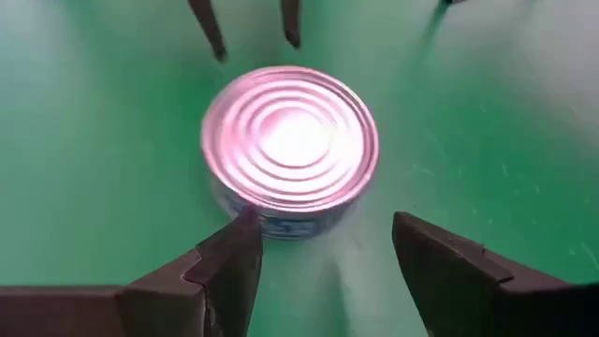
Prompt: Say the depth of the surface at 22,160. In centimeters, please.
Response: It's about 15.9cm away.

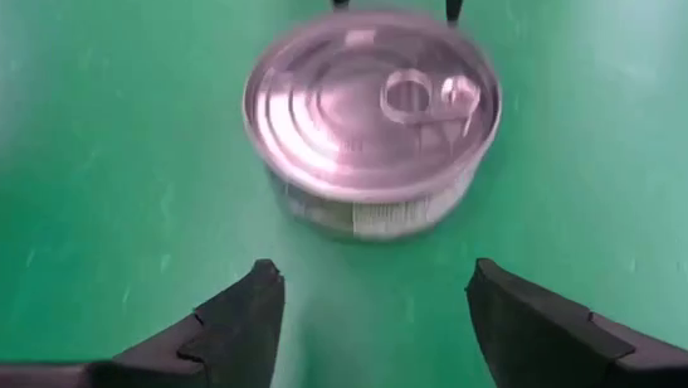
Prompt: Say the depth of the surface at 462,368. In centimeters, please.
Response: It's about 12.9cm away.

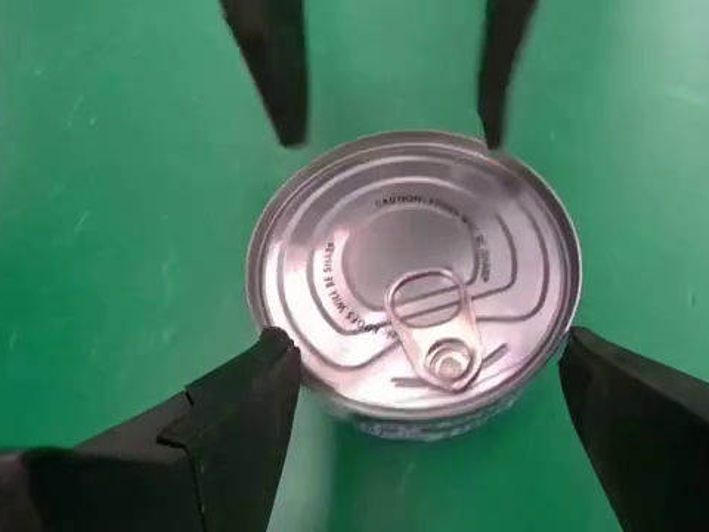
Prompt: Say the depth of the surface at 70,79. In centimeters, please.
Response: It's about 22.8cm away.

